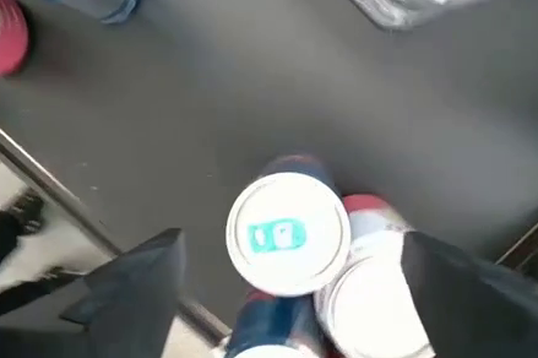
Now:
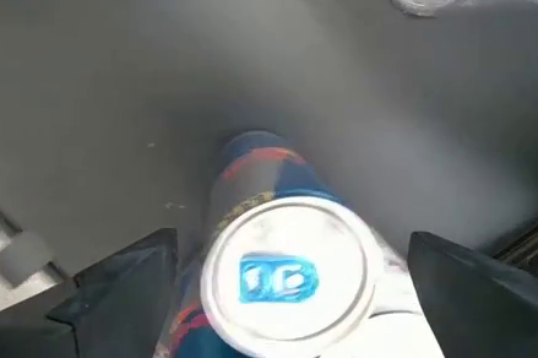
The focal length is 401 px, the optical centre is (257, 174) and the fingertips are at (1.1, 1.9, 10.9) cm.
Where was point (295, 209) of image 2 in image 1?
[280, 184]
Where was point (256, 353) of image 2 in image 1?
[272, 290]
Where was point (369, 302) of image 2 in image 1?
[346, 242]
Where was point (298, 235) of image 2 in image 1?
[286, 201]
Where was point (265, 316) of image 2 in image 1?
[273, 262]
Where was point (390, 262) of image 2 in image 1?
[393, 228]
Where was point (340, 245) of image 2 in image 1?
[318, 205]
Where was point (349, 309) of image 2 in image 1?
[336, 253]
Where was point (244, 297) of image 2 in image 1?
[256, 249]
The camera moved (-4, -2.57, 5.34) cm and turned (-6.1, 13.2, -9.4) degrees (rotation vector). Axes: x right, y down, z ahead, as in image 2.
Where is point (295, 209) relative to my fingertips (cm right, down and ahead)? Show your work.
Match in image 1: (280, 184)
Lens distortion: small
Corrected for the turn = (280, 184) rotated by (6.1, -13.2, 9.4) degrees = (189, 137)
Disparity in x = 189 - 295 = -106 px
Pixels from centre = 189 - 257 = -68 px
Depth = (focal length × move right - pixels from centre × move ahead) / disparity = (401 × (-4) - (-68) × 5.34) / (-106) = (-1604 - (-363.12)) / (-106) = -1240.88 / (-106) = 11.7 cm
Right of the camera = (x - centre x) × depth / focal length = (295 - 257) × 11.7 / 401 = 1.1 cm
Down from the camera = (y - centre y) × depth / focal length = (209 - 174) × 11.7 / 401 = 1.0 cm
From the fingertips = (right, down, depth) - fingertips = (1.1, 1.0, 11.7) - (1.1, 1.9, 10.9) = (0.0, -0.9, 0.8) cm
Is that point where the fingertips would close? maybe
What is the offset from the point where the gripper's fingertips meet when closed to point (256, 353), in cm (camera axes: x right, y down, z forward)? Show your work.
Match in image 1: (272, 290)
Lens distortion: small
Corrected for the turn = (272, 290) rotated by (6.1, -13.2, 9.4) degrees = (164, 240)
Disparity in y = 240 - 353 = -113 px
Pixels from centre = 240 - 174 = 66 px
Depth = (focal length × move down - pixels from centre × move ahead) / disparity = (401 × (-2.57) - 66 × 5.34) / (-113) = (-1030.57 - 352.44) / (-113) = -1383.01 / (-113) = 12.2 cm
Right of the camera = (x - centre x) × depth / focal length = (256 - 257) × 12.2 / 401 = 0.0 cm
Down from the camera = (y - centre y) × depth / focal length = (353 - 174) × 12.2 / 401 = 5.4 cm
From the fingertips = (right, down, depth) - fingertips = (0.0, 5.4, 12.2) - (1.1, 1.9, 10.9) = (-1.1, 3.5, 1.3) cm
Is that point where the fingertips would close? no
